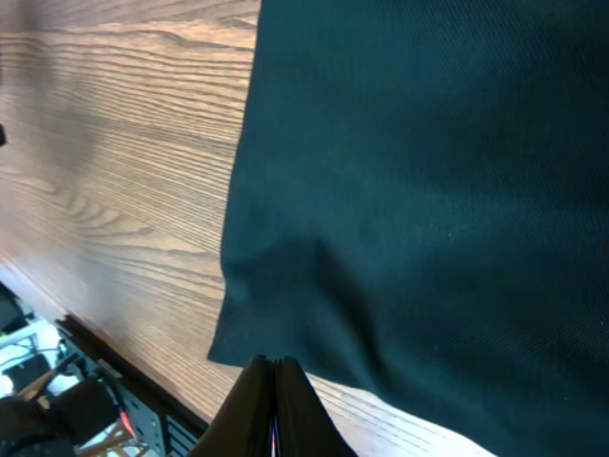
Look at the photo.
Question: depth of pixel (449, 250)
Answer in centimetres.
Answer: 19.7 centimetres.

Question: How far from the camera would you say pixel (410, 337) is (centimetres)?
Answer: 22.1 centimetres.

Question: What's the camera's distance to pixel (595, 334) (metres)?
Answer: 0.175 metres.

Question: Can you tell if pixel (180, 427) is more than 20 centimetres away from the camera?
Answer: Yep.

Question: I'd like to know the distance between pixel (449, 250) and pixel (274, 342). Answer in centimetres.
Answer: 14.2 centimetres.

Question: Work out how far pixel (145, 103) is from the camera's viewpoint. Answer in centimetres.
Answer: 30.4 centimetres.

